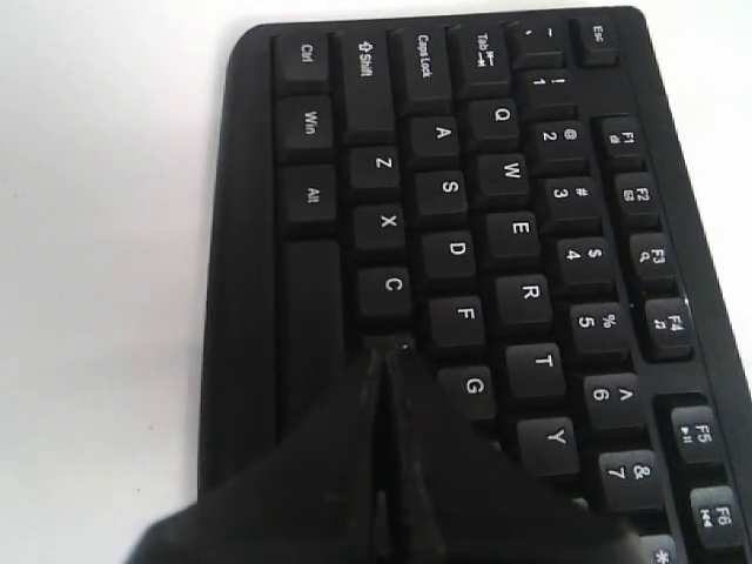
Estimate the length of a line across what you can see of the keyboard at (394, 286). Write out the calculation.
Real span ≈ 14.4 cm
Edges: (209, 286), (718, 286)
Apparent span = 718 - 209 = 509 px
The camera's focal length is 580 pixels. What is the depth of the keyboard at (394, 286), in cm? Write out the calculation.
Distance = focal length * real span / apparent span = 580 * 14.4 / 509 = 16.4 cm
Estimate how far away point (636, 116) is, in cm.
18.4
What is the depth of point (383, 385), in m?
0.10
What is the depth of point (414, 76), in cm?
18.2
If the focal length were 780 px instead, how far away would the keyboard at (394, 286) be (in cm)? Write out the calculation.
Distance = focal length * real span / apparent span = 780 * 14.4 / 509 = 22.1 cm
